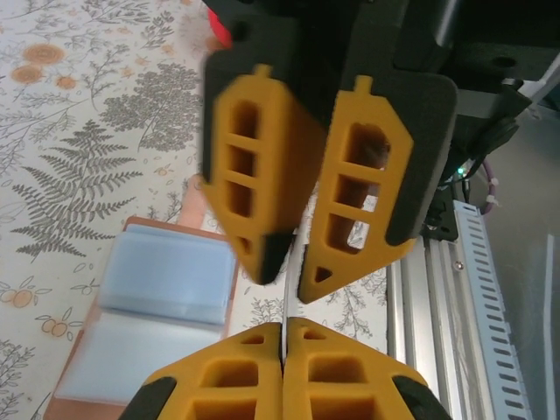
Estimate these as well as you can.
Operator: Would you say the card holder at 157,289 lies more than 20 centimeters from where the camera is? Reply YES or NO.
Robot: YES
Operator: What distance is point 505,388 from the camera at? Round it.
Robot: 30 centimeters
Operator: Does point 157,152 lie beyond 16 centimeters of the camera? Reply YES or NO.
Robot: YES
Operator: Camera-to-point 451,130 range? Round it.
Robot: 7 centimeters
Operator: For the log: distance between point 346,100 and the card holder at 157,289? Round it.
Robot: 23 centimeters
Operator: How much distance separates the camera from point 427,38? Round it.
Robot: 7 centimeters
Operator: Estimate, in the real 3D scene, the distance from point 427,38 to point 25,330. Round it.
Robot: 29 centimeters
